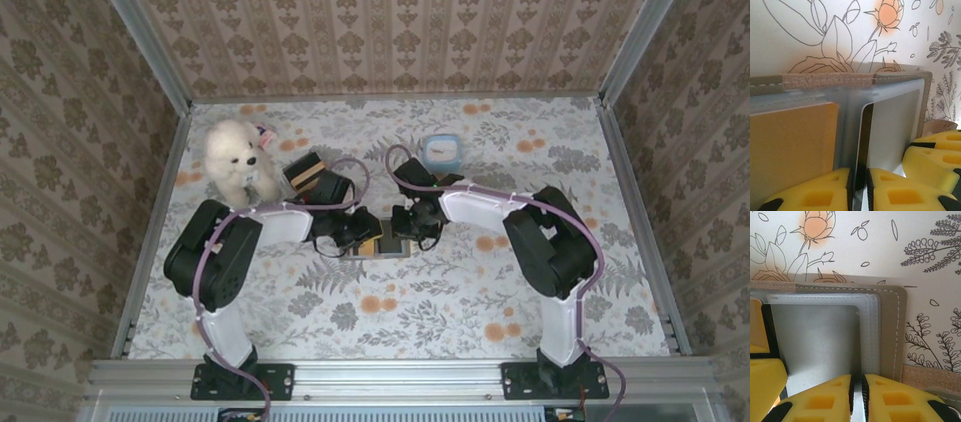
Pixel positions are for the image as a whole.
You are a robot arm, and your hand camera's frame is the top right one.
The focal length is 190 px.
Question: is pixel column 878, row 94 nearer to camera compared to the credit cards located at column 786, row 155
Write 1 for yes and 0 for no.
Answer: 0

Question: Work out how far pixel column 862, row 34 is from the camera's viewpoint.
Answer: 3.4 inches

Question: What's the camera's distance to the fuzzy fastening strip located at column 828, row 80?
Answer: 3.0 inches

